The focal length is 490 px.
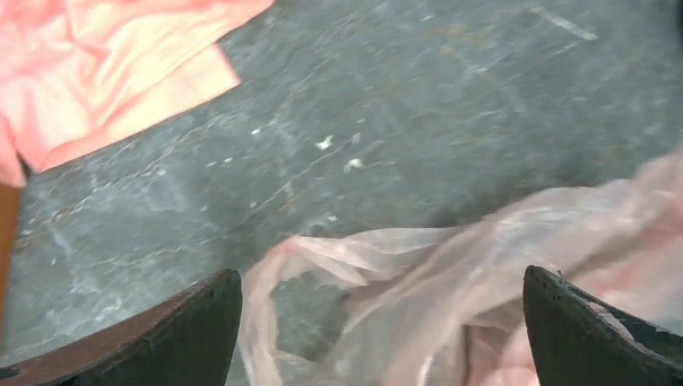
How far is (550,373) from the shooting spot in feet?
0.386

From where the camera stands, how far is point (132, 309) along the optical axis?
0.987 feet

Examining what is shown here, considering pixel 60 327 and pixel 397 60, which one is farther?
pixel 397 60

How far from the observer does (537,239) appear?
28.6cm

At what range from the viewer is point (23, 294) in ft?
0.951

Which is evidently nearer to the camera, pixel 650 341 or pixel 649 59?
pixel 650 341

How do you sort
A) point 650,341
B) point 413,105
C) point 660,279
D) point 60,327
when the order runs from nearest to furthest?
point 650,341, point 660,279, point 60,327, point 413,105

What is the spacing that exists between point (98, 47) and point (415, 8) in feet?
0.703

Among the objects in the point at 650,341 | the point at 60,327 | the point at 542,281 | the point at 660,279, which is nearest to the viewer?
the point at 650,341

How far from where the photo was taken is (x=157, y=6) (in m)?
0.317

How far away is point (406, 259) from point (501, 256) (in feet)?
0.198

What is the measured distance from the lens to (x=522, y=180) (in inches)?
14.58

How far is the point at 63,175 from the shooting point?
30.3cm

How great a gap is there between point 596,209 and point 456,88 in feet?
0.455

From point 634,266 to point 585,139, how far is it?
0.161 metres

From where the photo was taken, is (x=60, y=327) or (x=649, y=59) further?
(x=649, y=59)

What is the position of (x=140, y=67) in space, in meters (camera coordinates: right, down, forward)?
(-0.120, -0.076, 0.312)

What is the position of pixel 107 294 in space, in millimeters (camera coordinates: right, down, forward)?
(-137, 60, 299)

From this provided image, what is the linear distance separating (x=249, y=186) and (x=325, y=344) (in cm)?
11.5

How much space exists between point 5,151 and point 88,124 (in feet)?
0.143

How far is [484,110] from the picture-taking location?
370mm

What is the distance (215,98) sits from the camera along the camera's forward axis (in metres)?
0.328

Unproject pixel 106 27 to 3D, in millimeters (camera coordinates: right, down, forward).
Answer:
(-137, -97, 306)
